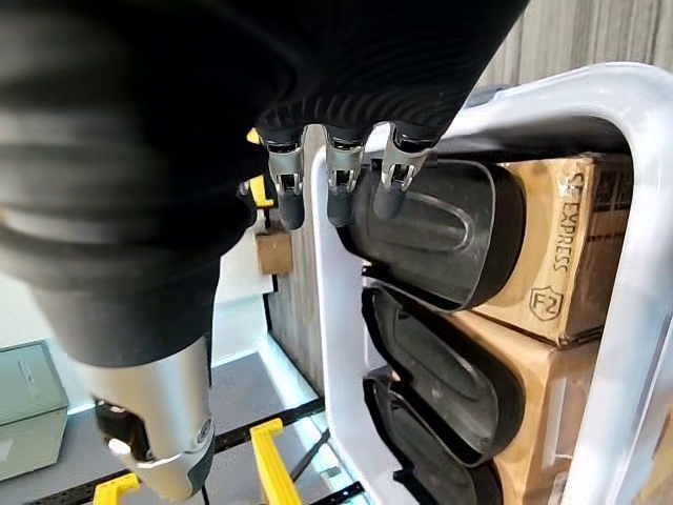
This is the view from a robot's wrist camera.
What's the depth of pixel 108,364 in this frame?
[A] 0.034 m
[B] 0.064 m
B

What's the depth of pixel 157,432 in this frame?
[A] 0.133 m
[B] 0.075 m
B

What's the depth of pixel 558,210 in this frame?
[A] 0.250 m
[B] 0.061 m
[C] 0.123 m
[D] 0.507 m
A

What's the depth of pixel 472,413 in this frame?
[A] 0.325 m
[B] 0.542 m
A

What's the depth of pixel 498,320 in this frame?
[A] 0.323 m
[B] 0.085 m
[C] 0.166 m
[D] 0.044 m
A

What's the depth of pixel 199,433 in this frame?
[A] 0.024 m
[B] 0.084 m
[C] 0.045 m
B

